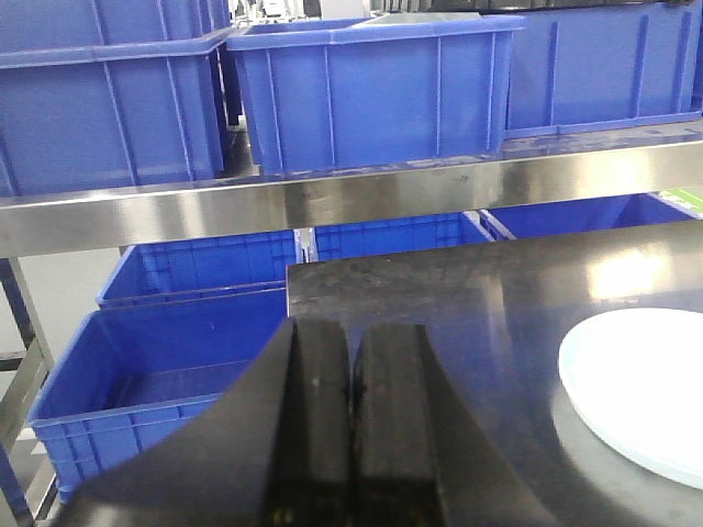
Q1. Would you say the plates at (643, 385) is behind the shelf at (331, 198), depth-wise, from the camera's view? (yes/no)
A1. No

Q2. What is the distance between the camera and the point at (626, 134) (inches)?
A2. 29 inches

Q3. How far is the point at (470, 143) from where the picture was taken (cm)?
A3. 70 centimeters

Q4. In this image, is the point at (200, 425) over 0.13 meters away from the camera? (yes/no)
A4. No

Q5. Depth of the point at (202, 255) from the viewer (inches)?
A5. 62 inches

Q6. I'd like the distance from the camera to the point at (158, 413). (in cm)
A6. 85 centimeters

